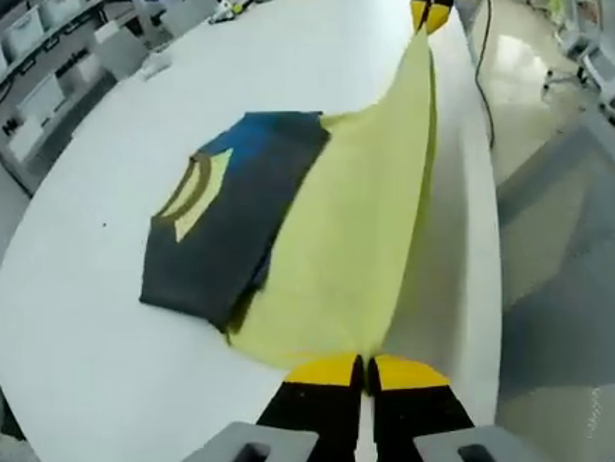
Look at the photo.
camera-to-garment at (333, 246) distance = 30.2 cm
more remote of the spot at pixel (201, 433) and the spot at pixel (471, 142) = The spot at pixel (471, 142)
the spot at pixel (535, 40) z-depth = 219.2 cm
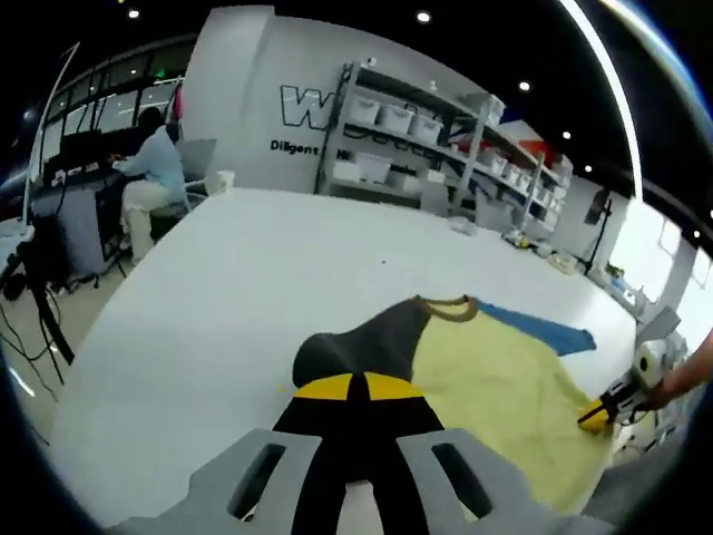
camera-to-table at (222, 301) distance = 27.5 cm
more remote of the grey sleeve at (369, 340) and the spot at pixel (323, 232) = The spot at pixel (323, 232)
the spot at pixel (416, 163) z-depth = 274.6 cm
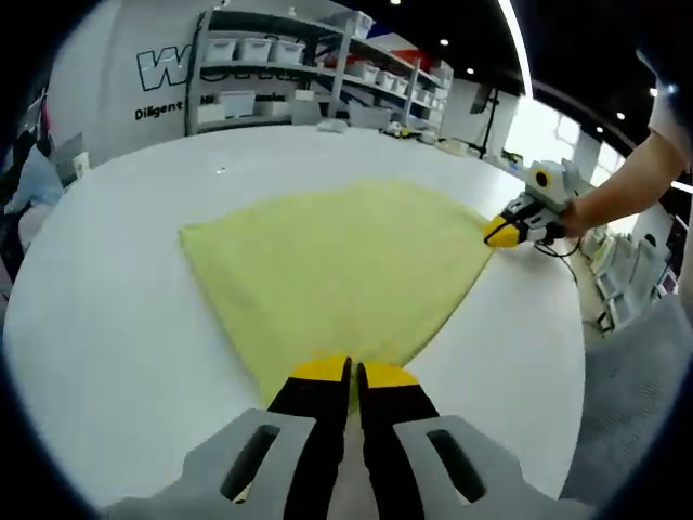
camera-to-yellow garment at (336, 271) distance = 18.4 cm
more remote of the spot at pixel (179, 118) and the spot at pixel (321, 167) = The spot at pixel (179, 118)
the spot at pixel (513, 382) z-depth = 12.0 cm
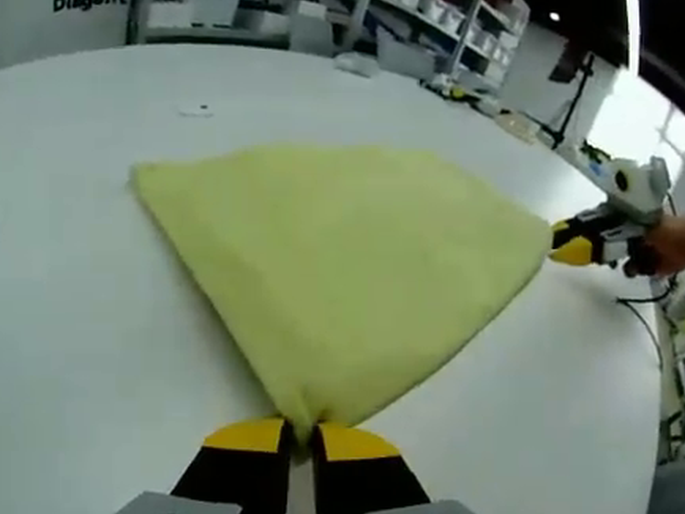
camera-to-yellow garment at (340, 267) distance = 18.9 cm
more remote of the spot at pixel (480, 205) and the spot at pixel (130, 122) = The spot at pixel (480, 205)
the spot at pixel (325, 451) z-depth = 8.5 cm
